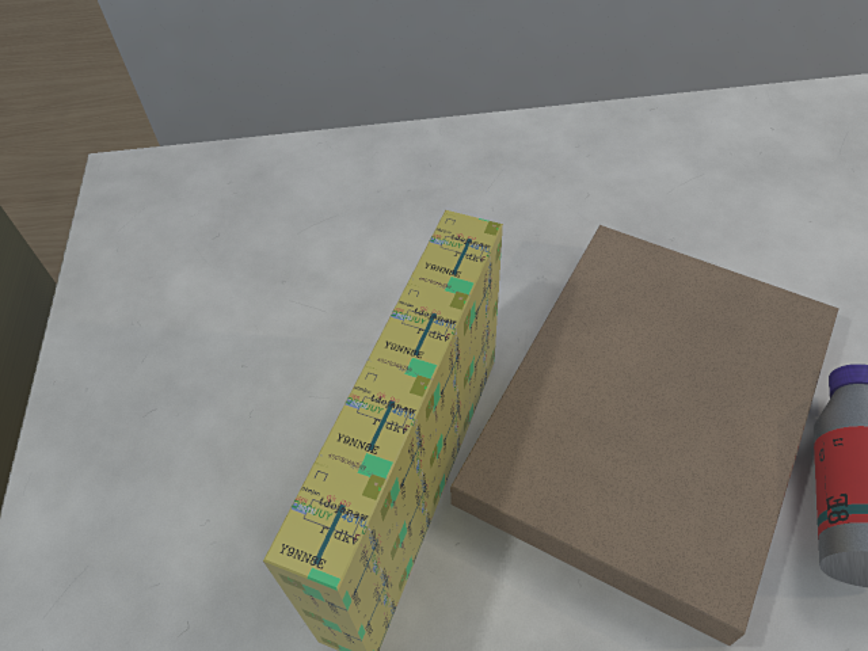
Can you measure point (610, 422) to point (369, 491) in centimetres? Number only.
19
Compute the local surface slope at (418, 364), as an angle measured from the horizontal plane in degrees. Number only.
0
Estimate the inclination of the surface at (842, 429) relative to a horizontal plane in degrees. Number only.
45
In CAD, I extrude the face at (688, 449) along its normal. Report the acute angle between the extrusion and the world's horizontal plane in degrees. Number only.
90
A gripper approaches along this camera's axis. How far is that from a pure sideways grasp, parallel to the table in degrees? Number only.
54
